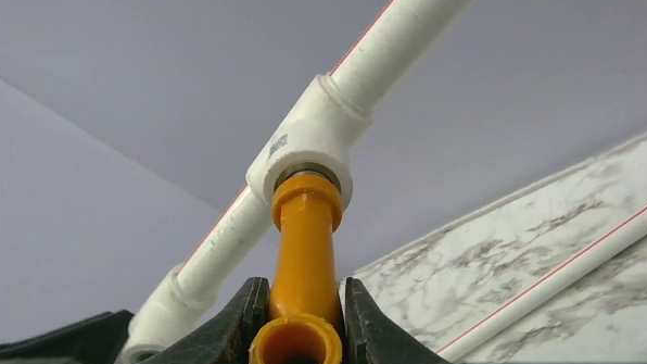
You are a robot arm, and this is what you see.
Compared with the fingertips, the tee at <303, 152> sits off to the side by 0.1 in to the left.
The faucet at <302, 249> lies roughly 0.8 in from the fingertips.
Measured along the approach axis, the fingertips are short of the tee at <303, 152> by 2.0 in.
